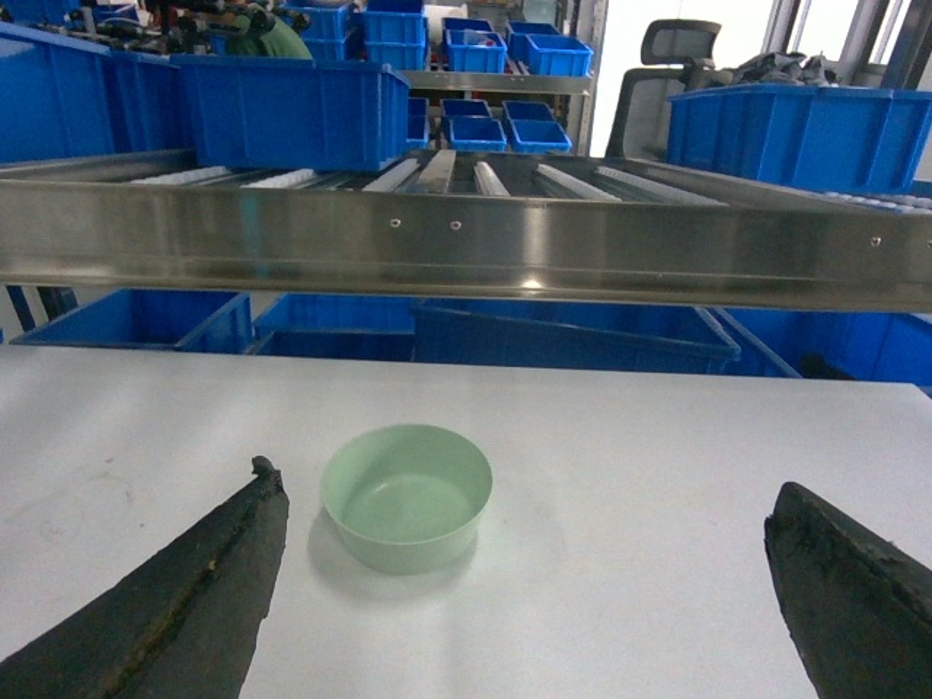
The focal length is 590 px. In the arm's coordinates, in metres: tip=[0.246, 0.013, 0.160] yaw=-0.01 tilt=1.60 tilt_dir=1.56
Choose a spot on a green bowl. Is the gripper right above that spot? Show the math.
Green bowl: at (408, 495)
Spot straight below the gripper: below the image
Offset right in the image ≈ -0.060 m
Offset up in the image ≈ 0.270 m
Image right, in the arm's axes = (cos(yaw), sin(yaw)) = (cos(-0.01), sin(-0.01)) = (1.000, -0.010)
Image up, in the arm's axes = (-sin(yaw), cos(yaw)) = (0.010, 1.000)
Move = offset right * image right + offset up * image up = -0.060 * (1.000, -0.010) + 0.270 * (0.010, 1.000) = (-0.057, 0.271) m
New position = tip + move = (0.246, 0.013) + (-0.057, 0.271) = (0.189, 0.284) m
Length of the move = sqrt((-0.057)^2 + 0.271^2) = 0.277 m
Lined up (within 0.02 m)? 0.277 >= 0.02, so no
